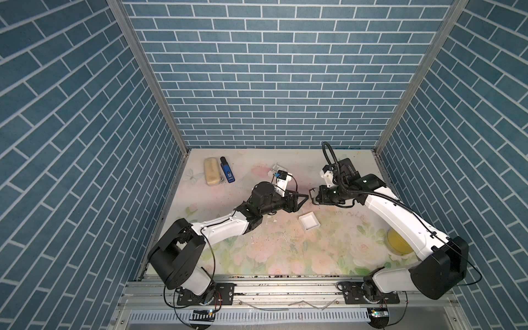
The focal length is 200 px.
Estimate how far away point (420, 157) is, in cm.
92.3
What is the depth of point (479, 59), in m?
0.66
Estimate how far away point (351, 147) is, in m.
1.27
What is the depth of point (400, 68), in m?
0.90
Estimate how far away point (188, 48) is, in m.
0.83
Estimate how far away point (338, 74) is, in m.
0.92
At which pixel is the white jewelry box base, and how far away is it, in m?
(309, 221), 0.946 m
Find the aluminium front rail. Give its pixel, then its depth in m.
(276, 300), 0.744 m
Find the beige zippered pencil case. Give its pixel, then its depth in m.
(212, 177), 1.051 m
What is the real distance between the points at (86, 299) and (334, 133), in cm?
123.4
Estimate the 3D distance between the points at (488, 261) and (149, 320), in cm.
113.4
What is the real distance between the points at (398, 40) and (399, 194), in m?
0.74
